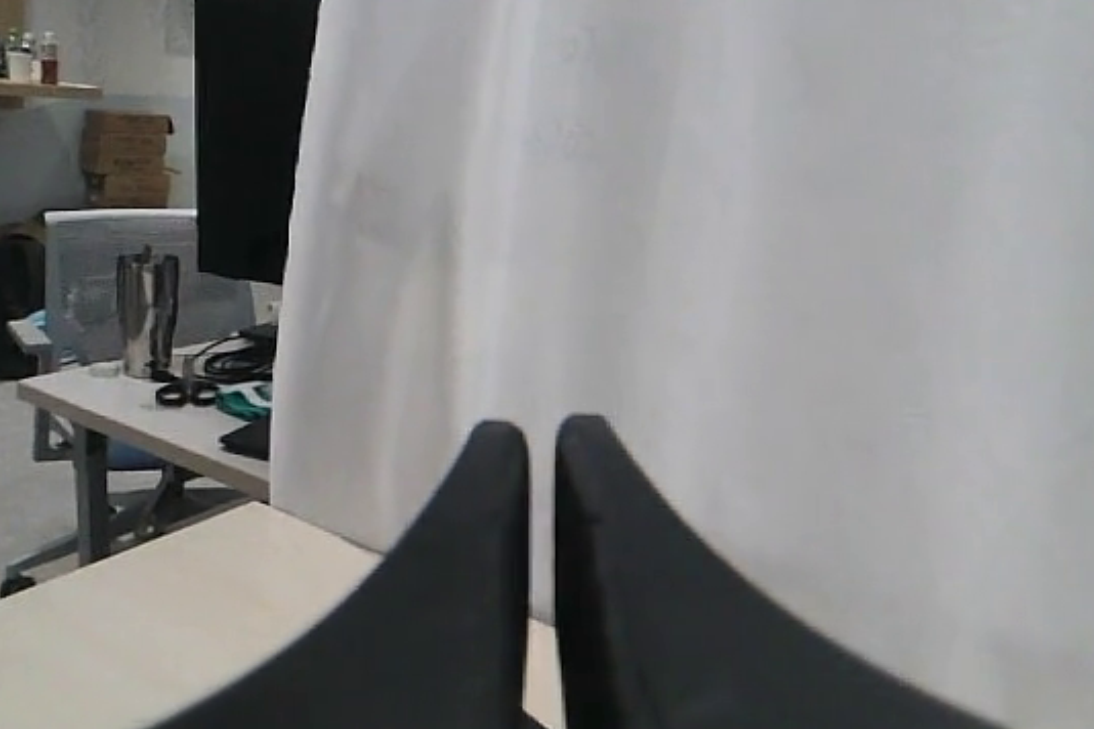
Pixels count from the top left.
[INFO] estimated width of the cardboard box at [121, 142]: 0.41 meters
[INFO] which nearer the white cloth at [736, 127] or the dark monitor at [253, 35]: The white cloth
